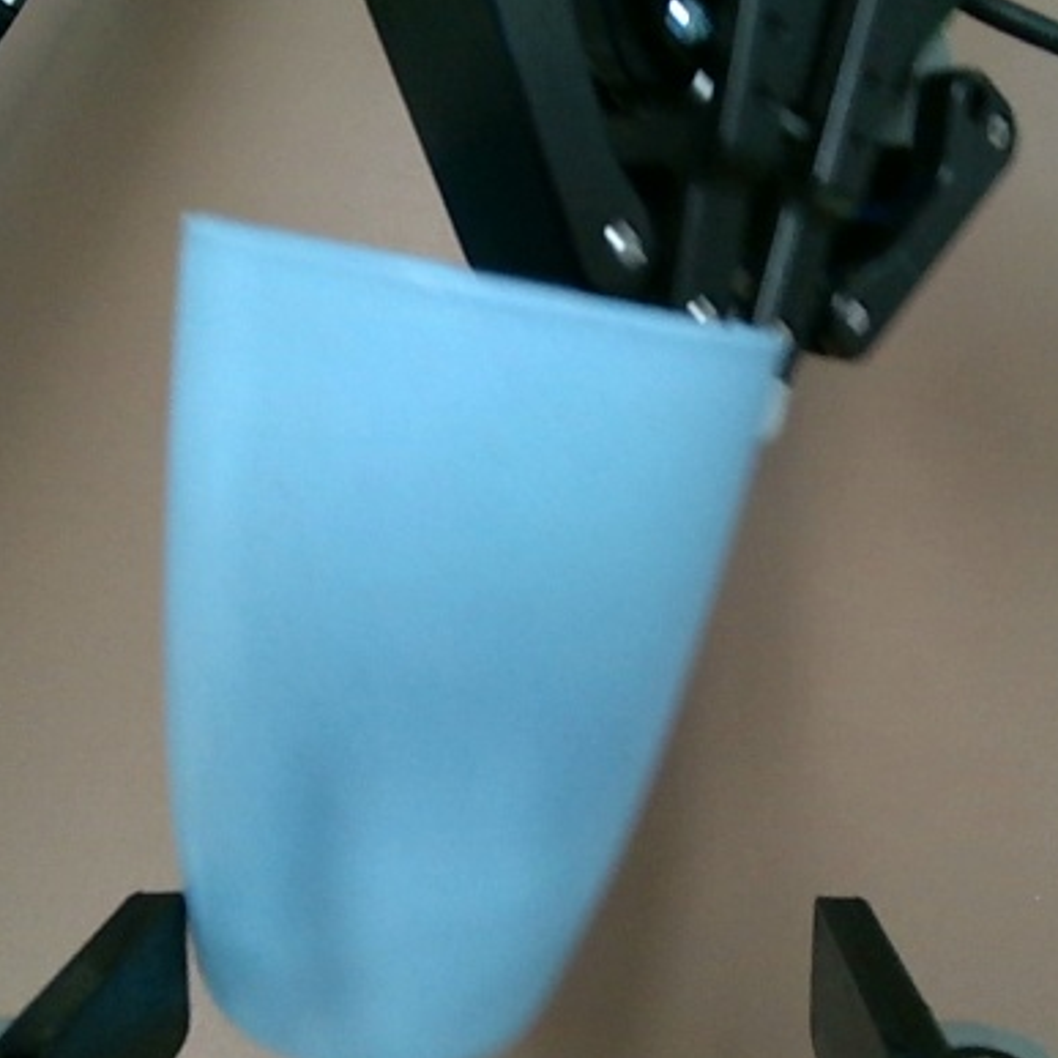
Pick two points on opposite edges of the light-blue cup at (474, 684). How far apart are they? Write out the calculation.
True size ≈ 6.8 cm
Endpoints: (169, 623), (667, 723)
Size in pixels = sqrt((667 - 169)^2 + (723 - 623)^2) = 508 px
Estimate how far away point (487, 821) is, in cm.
13.7
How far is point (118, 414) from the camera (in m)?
0.52
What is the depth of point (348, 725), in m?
0.13
